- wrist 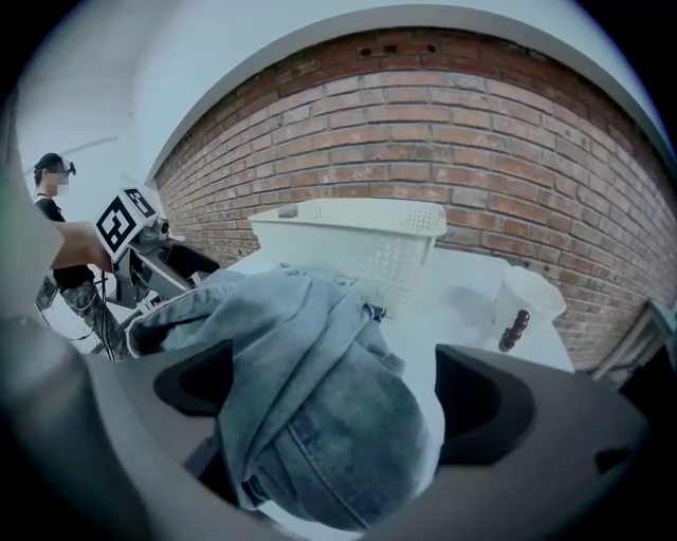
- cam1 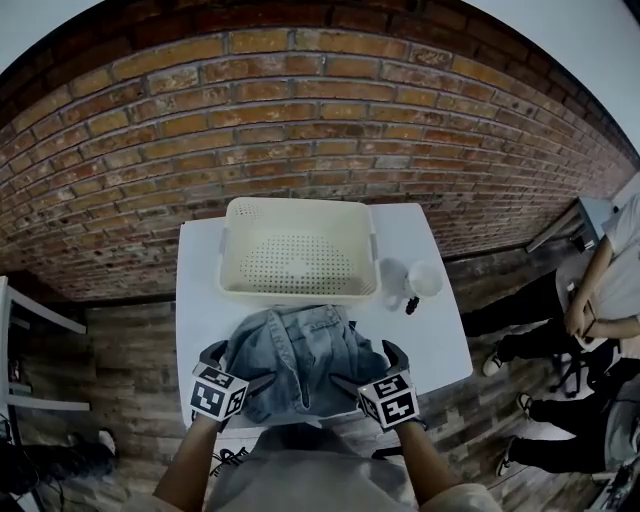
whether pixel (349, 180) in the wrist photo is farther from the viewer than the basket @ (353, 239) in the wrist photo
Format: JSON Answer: {"value": true}
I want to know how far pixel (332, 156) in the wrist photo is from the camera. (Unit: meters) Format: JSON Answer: {"value_m": 0.45}
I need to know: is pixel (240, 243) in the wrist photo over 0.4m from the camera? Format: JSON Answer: {"value": true}
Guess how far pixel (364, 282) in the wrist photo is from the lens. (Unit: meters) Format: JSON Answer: {"value_m": 0.22}
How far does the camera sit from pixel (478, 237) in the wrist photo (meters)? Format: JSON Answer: {"value_m": 0.38}
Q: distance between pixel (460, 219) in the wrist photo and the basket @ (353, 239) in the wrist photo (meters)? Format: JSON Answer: {"value_m": 0.42}
